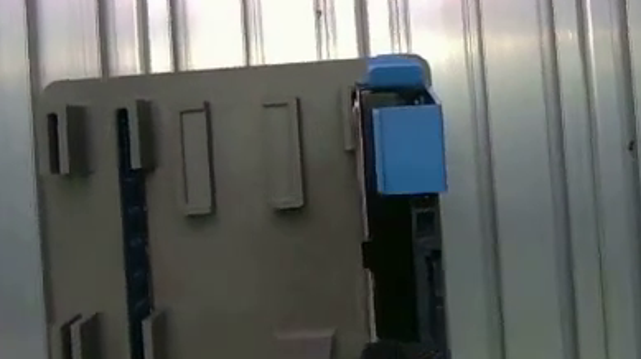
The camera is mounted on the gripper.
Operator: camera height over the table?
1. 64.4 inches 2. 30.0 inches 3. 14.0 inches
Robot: 3
